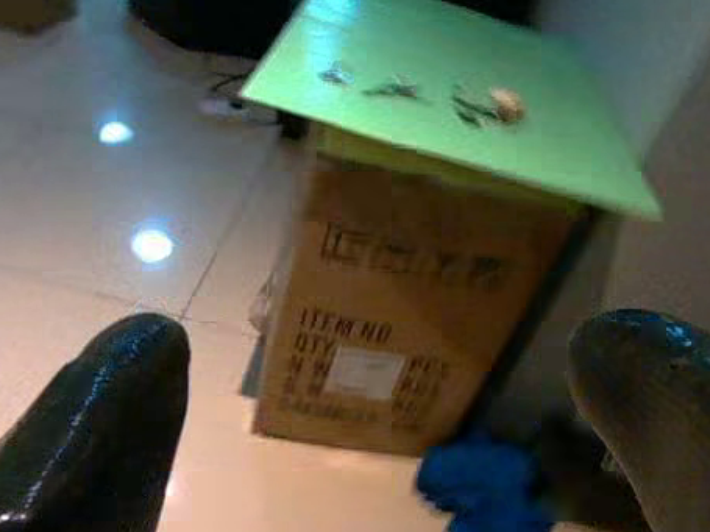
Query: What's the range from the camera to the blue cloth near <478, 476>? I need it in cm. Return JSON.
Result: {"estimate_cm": 93.6}
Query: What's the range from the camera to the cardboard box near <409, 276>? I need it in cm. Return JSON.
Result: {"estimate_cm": 78.7}
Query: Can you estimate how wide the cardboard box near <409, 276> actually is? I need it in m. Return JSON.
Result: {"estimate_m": 0.319}
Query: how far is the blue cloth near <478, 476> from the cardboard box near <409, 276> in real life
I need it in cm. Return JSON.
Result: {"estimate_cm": 35.0}
